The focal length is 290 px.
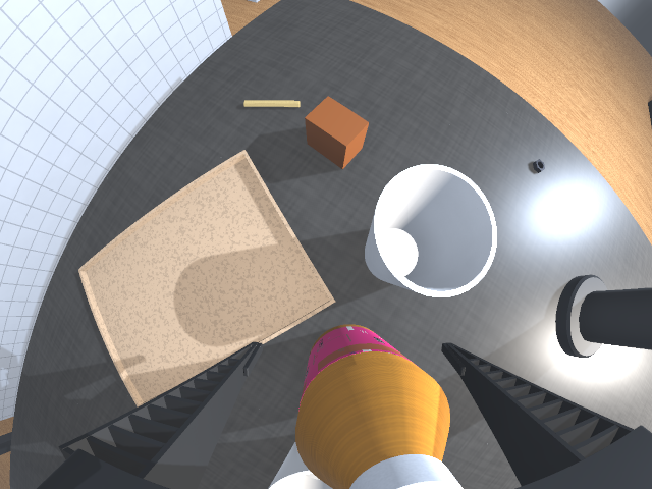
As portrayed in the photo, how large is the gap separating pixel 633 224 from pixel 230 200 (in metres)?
0.524

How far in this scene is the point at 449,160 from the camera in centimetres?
24.6

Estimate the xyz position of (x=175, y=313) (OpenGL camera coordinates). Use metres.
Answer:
(-0.128, -0.059, -0.217)

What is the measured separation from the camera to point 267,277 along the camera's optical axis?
0.734 ft

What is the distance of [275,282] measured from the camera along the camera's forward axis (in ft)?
0.733

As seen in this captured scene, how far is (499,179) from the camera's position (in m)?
0.245

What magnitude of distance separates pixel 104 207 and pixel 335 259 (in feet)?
0.796

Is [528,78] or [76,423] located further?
[528,78]

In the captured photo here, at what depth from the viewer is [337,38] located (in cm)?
27.0

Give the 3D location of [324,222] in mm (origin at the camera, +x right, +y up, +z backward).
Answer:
(-1, 18, -235)

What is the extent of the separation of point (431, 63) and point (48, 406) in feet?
2.041

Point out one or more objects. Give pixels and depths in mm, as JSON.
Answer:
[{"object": "bottle", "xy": [371, 416], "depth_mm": 77}, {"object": "cup", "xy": [431, 232], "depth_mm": 199}, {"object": "nut", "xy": [540, 166], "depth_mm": 247}, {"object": "block", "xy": [335, 131], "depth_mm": 202}, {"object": "tray", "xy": [200, 280], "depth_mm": 222}]

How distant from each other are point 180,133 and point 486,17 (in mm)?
1784

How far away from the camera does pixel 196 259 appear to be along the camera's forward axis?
225 mm

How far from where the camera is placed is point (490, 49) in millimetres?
1035

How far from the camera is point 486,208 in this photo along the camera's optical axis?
0.135 m
